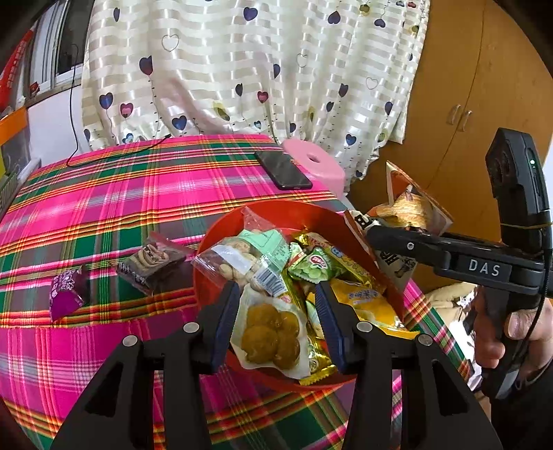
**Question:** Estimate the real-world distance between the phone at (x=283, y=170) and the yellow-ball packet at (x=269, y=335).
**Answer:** 36.1 centimetres

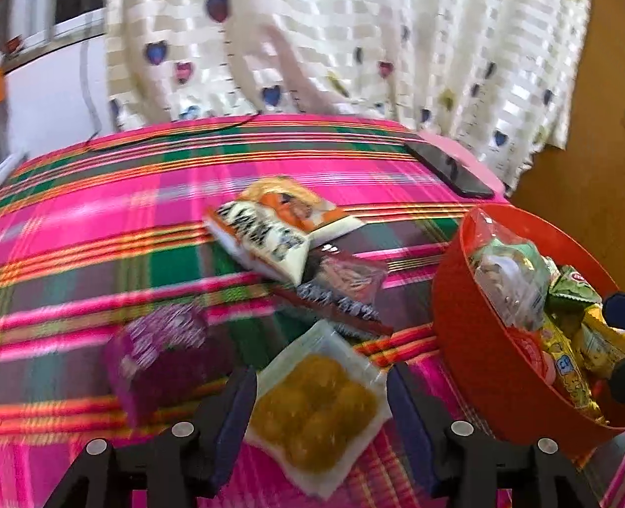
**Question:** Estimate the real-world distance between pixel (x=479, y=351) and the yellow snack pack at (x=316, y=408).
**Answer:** 9.2 centimetres

